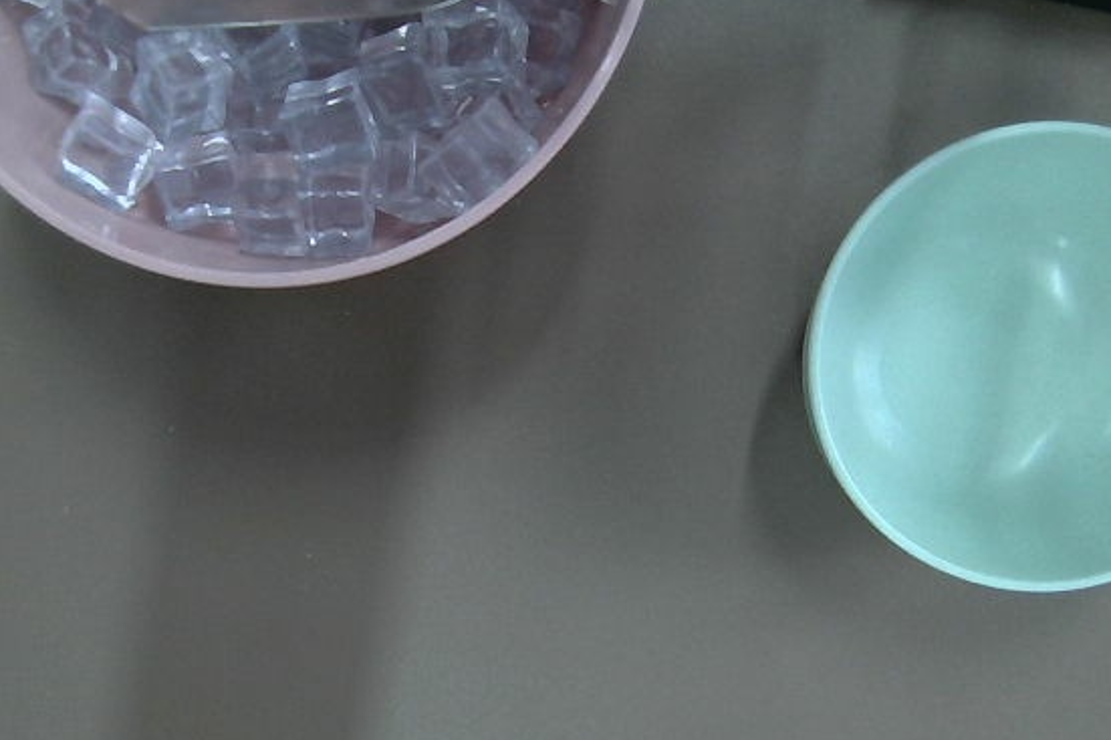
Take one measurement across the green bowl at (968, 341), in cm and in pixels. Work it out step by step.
Physical size ≈ 12.7 cm
Edge pixels: (965, 142), (965, 577)
Size in pixels = 577 - 142 = 435 px
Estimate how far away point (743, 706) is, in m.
0.33
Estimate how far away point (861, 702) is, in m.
0.33
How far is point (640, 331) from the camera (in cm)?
32.8
